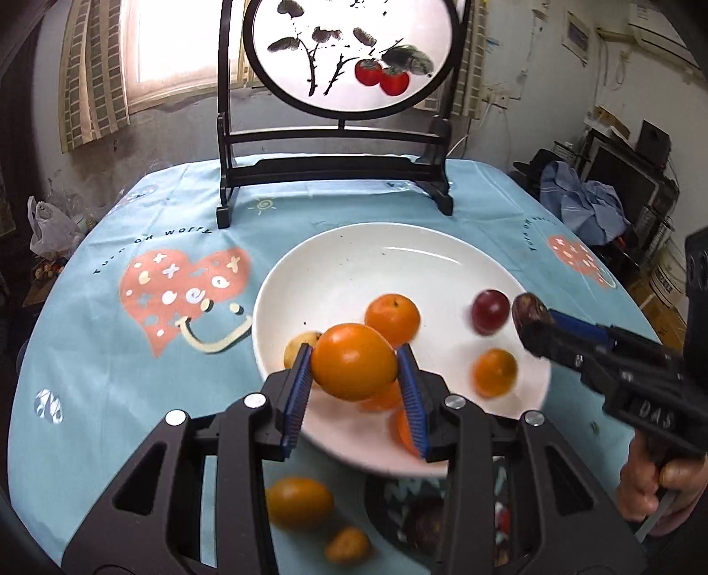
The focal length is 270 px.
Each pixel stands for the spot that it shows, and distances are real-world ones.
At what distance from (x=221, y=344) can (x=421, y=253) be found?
0.751 feet

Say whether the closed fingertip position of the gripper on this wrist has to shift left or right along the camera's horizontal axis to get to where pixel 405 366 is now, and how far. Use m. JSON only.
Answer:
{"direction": "right", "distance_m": 0.020}

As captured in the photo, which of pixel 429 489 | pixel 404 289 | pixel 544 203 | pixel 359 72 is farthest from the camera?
pixel 544 203

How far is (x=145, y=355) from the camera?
177 millimetres

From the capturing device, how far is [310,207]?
37.4cm

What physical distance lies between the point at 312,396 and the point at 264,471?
0.07 m

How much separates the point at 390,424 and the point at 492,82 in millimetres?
1306

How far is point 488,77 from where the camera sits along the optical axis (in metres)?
0.82

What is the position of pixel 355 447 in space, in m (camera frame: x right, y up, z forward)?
(0.001, -0.101, 0.142)

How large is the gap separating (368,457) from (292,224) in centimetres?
27.8

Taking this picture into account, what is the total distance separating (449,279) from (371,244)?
0.09 m

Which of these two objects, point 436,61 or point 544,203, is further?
point 544,203

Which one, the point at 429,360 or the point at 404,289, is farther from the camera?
the point at 404,289

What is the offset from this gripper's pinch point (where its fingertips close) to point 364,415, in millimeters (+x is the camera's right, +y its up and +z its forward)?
(8, -59, 42)

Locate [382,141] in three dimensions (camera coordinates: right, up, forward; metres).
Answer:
(0.110, 0.551, 0.978)

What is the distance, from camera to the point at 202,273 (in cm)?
25.4

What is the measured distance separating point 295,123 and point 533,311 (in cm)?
99.0

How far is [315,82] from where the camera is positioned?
1.007 feet

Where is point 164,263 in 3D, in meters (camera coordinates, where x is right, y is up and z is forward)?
(-0.210, 0.018, 0.248)

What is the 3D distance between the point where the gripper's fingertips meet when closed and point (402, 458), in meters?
0.08

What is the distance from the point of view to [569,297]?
11.02 inches

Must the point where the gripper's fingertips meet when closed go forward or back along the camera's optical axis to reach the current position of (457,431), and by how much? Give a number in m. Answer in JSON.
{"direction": "back", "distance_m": 0.064}

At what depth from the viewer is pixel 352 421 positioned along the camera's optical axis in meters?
0.17

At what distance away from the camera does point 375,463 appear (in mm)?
127

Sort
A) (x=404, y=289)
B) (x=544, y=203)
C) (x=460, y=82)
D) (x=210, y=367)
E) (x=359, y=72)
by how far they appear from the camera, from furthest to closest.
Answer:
(x=544, y=203) → (x=460, y=82) → (x=359, y=72) → (x=404, y=289) → (x=210, y=367)

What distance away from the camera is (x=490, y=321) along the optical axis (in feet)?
0.71

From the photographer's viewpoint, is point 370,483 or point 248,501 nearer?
point 248,501
